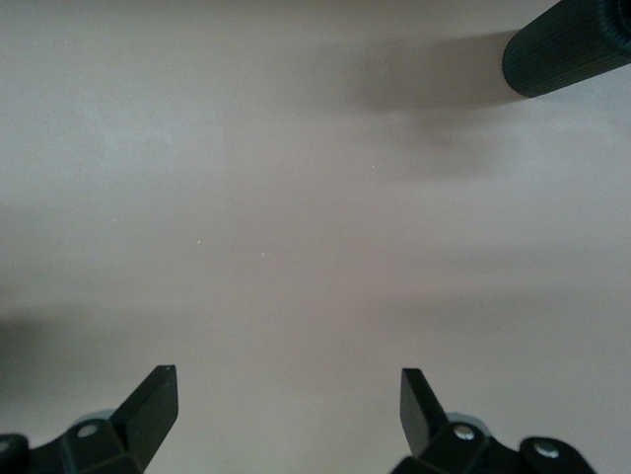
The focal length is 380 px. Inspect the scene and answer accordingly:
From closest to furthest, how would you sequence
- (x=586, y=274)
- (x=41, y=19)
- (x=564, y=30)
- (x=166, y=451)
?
(x=564, y=30) → (x=41, y=19) → (x=586, y=274) → (x=166, y=451)

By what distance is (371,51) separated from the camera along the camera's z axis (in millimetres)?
537

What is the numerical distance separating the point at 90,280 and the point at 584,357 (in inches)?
31.33

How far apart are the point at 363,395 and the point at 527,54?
21.34 inches

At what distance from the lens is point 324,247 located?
22.86 inches

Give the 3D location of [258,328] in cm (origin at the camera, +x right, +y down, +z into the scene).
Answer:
(-9.3, 14.1, 60.1)

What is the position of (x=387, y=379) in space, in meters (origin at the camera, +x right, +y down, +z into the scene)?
(0.113, 0.228, 0.616)

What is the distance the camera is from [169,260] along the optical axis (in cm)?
58.1

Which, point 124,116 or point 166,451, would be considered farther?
point 166,451

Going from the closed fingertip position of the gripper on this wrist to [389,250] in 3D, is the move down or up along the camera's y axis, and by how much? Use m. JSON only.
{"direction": "up", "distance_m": 0.042}

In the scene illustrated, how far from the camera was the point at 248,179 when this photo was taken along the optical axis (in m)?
0.563

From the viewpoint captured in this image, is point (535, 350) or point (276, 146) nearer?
point (276, 146)

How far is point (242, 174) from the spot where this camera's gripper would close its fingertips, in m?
0.439

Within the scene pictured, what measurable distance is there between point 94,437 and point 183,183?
0.499 meters

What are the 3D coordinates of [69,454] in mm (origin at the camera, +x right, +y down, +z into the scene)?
(-64, 55, 97)

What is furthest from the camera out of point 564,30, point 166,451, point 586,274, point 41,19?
point 166,451

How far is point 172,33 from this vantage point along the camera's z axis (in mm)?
530

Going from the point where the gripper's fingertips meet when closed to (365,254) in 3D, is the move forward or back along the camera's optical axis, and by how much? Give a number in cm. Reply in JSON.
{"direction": "forward", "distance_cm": 41.9}

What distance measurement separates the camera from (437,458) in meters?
0.095

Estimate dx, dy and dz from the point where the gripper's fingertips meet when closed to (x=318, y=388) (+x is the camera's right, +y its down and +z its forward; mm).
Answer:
(12, 183, 454)

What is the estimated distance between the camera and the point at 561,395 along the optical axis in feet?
2.047

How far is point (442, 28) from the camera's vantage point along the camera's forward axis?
0.532m

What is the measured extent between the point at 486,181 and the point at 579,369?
0.351 metres

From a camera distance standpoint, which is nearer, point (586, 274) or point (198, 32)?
point (198, 32)

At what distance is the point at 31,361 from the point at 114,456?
668 millimetres

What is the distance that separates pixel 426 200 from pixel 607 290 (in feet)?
1.074

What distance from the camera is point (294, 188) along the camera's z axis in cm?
56.6
